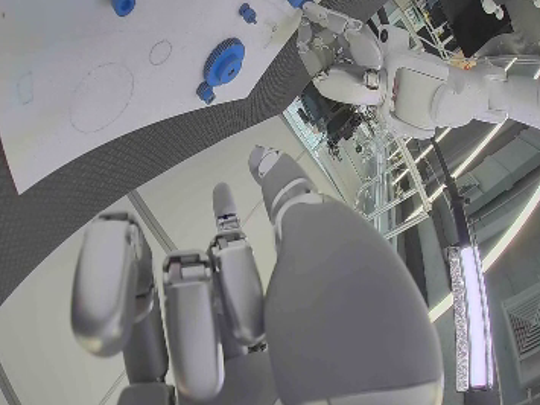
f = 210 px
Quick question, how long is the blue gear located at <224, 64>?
approximately 59 mm

